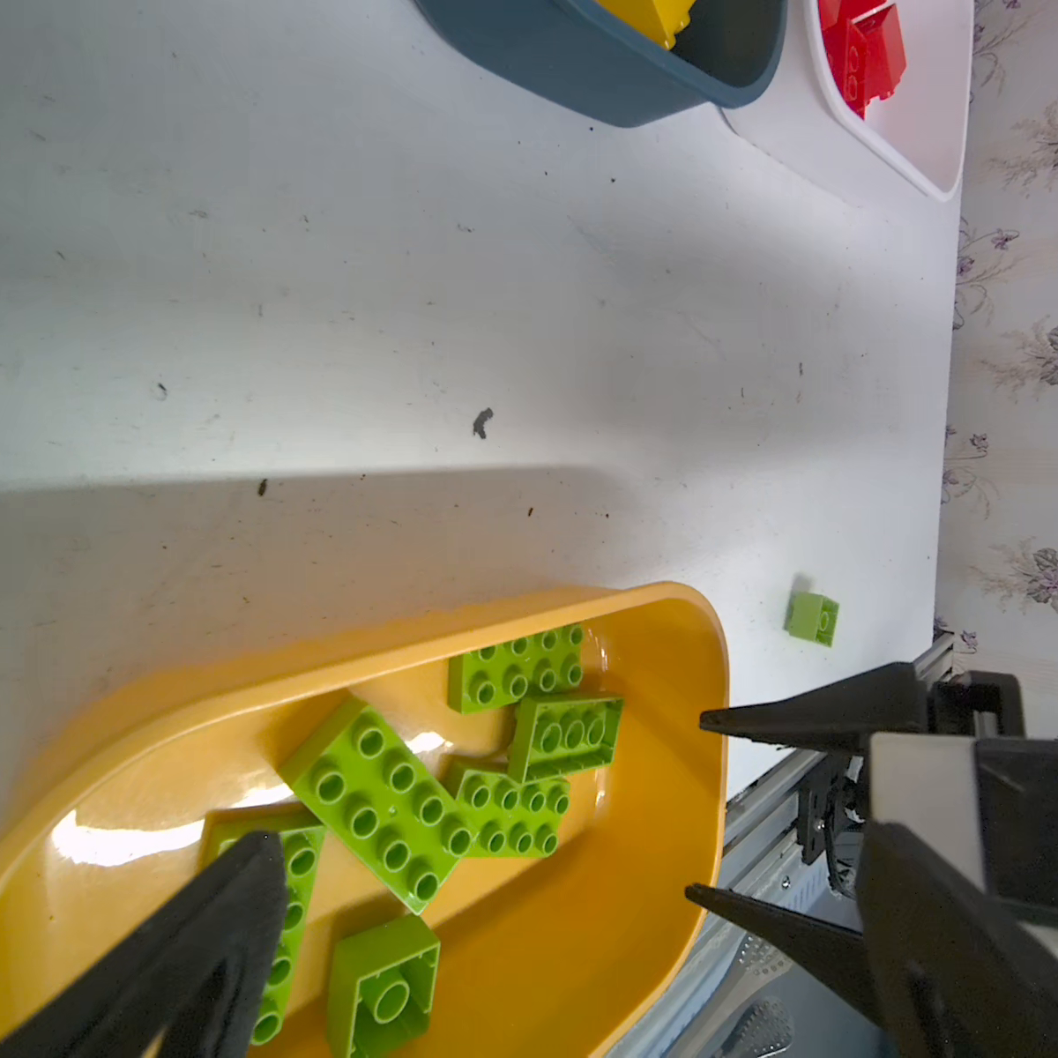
Q1. What's the biggest dimension of the square green lego at pixel (355, 773)? A rough figure will do. Say it as you would aloud.
A1. Seventy millimetres

